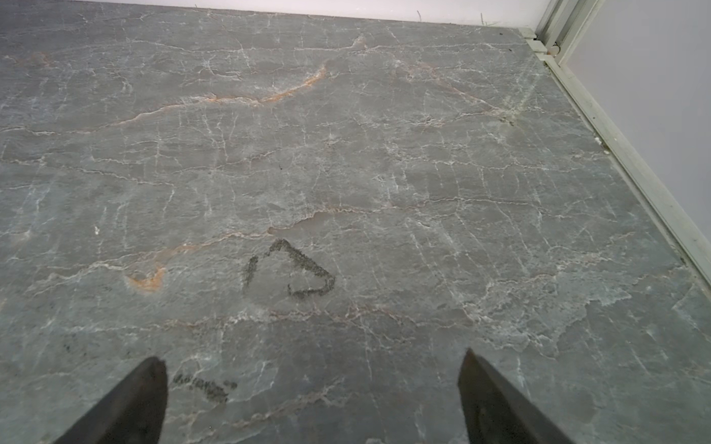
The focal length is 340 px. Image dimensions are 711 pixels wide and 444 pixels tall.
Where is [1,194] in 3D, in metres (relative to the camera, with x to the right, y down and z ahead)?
(-0.221, -0.015, 0.184)

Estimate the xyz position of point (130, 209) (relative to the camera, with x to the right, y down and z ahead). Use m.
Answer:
(-0.138, -0.007, 0.193)

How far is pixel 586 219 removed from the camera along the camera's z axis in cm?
23.8

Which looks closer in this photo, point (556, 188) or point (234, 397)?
point (234, 397)

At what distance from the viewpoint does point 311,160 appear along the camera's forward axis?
0.235 metres

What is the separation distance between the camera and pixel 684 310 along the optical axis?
8.31 inches

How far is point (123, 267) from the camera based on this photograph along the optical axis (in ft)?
0.567

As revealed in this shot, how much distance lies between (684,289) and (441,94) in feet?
0.622

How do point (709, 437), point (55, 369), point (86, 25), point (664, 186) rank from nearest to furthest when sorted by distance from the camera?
point (55, 369) < point (709, 437) < point (664, 186) < point (86, 25)

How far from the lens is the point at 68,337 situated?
5.95 inches

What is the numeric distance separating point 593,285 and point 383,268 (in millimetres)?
115

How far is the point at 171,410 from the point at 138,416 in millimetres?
74

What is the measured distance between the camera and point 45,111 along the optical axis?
22.6cm

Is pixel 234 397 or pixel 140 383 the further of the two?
pixel 234 397

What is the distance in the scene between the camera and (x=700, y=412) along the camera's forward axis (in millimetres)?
183

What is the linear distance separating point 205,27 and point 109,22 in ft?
0.339

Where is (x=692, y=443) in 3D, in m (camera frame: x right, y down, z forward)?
(0.139, 0.085, 0.175)

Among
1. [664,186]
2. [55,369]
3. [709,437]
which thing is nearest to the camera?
[55,369]

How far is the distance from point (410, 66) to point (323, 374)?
0.862ft

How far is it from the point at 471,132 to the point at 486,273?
115 mm

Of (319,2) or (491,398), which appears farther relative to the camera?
(319,2)

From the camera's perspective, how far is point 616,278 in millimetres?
216

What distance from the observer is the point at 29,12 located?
303mm
